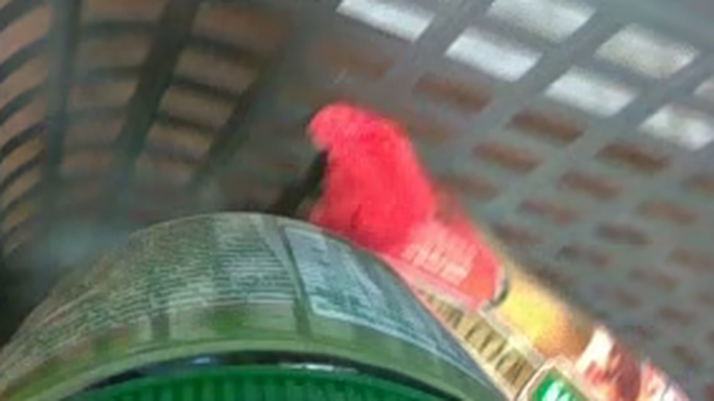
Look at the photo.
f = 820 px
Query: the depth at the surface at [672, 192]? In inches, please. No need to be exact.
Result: 12 inches
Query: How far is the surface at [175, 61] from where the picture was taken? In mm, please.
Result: 242 millimetres
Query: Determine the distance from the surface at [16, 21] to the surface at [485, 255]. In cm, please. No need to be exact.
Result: 16 centimetres
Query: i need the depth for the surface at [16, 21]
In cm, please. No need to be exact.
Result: 19 centimetres
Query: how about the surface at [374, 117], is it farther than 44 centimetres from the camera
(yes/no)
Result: no
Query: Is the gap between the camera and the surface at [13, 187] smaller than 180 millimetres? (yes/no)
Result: no
